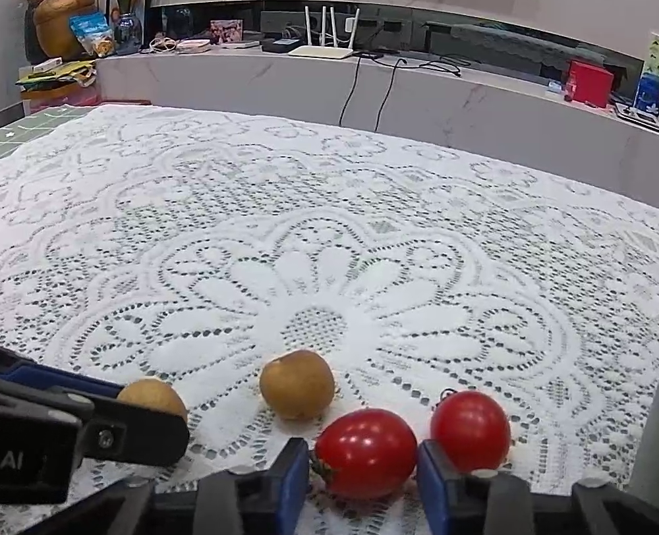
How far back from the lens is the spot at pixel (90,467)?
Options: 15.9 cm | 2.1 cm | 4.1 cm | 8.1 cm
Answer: 15.9 cm
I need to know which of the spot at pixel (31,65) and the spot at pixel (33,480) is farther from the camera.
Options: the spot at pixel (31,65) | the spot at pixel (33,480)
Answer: the spot at pixel (31,65)
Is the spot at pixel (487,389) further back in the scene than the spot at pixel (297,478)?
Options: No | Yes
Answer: Yes
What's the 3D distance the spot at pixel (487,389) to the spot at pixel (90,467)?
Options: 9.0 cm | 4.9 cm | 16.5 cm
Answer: 16.5 cm
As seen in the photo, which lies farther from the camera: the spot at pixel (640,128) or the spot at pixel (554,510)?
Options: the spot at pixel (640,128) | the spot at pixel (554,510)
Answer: the spot at pixel (640,128)
